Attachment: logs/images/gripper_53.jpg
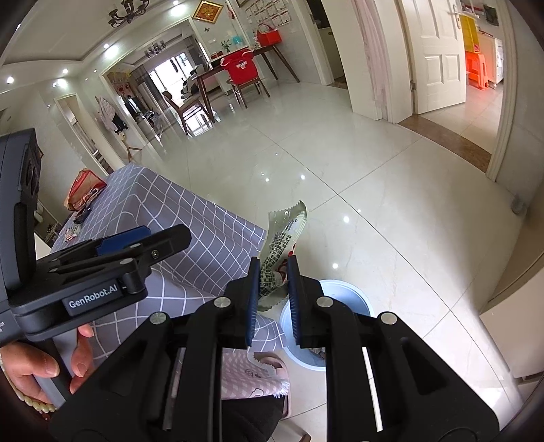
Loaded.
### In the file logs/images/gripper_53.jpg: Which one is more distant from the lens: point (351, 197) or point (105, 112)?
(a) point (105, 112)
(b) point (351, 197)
a

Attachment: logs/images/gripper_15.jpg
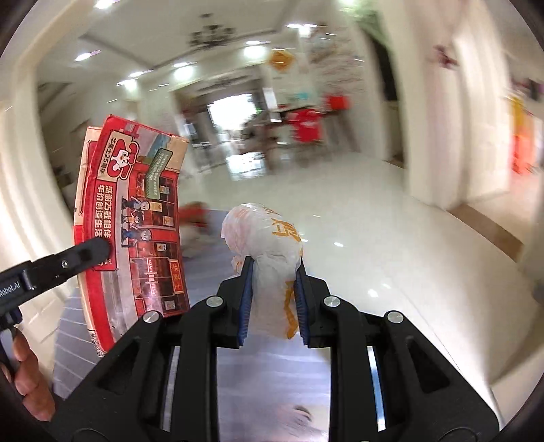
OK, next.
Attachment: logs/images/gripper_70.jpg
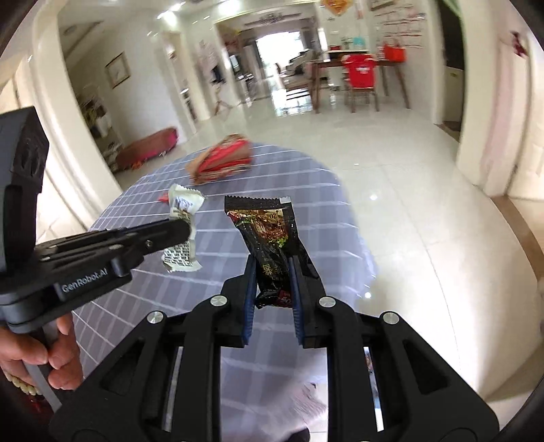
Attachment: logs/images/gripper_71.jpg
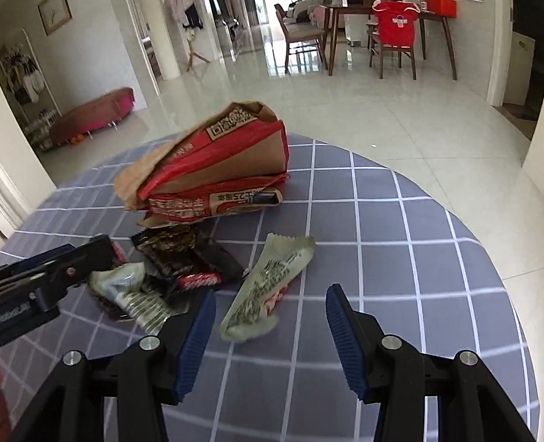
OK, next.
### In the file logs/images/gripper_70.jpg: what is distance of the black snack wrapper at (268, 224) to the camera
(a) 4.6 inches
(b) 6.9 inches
a

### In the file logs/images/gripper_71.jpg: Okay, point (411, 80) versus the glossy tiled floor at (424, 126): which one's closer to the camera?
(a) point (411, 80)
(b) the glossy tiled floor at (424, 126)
b

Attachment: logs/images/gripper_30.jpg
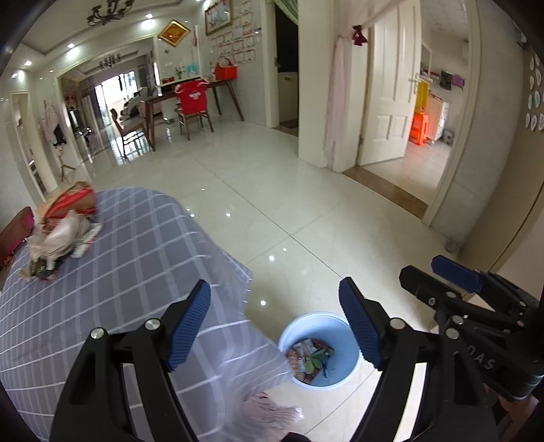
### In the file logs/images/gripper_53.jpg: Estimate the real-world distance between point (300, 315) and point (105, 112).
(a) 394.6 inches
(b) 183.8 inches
b

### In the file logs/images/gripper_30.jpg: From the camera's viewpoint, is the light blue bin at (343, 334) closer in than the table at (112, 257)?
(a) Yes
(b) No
b

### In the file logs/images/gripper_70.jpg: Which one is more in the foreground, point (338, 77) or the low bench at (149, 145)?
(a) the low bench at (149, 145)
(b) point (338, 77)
a

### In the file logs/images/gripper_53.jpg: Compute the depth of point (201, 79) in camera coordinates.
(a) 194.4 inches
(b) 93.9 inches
b

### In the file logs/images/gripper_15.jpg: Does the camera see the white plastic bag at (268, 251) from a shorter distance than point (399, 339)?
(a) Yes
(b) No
b

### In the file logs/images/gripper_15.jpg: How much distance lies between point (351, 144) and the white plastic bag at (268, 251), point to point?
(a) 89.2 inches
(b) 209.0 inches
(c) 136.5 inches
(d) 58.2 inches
c

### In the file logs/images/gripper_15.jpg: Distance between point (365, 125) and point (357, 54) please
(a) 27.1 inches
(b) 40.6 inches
b

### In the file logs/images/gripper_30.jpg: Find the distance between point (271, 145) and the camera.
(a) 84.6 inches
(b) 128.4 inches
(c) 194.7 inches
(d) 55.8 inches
a

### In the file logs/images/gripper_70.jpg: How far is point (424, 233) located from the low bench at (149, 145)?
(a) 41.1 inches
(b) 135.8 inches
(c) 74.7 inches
b

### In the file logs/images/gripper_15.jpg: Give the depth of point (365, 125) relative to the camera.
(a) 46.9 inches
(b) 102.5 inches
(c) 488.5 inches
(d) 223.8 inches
b

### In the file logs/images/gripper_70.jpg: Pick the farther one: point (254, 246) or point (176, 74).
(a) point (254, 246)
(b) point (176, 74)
b

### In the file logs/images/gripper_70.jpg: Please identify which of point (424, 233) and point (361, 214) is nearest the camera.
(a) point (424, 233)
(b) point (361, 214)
a

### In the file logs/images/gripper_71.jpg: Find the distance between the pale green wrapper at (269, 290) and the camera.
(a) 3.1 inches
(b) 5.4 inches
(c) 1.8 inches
b

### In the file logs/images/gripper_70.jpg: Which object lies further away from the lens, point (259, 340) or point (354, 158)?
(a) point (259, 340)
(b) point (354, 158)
b

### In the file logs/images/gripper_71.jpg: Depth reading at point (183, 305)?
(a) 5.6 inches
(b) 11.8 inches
a

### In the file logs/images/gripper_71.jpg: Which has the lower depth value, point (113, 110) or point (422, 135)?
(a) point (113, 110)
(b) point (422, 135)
b

